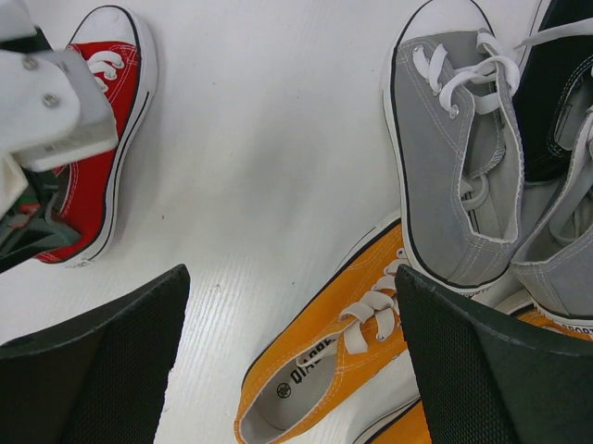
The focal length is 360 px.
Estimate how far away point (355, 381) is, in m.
0.246
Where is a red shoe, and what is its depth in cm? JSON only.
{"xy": [112, 39], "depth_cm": 32.6}
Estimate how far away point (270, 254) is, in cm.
32.1
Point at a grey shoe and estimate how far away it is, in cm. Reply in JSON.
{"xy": [449, 90], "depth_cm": 22.1}
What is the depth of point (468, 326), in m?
0.086
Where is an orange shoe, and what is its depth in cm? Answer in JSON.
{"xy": [346, 335], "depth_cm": 23.1}
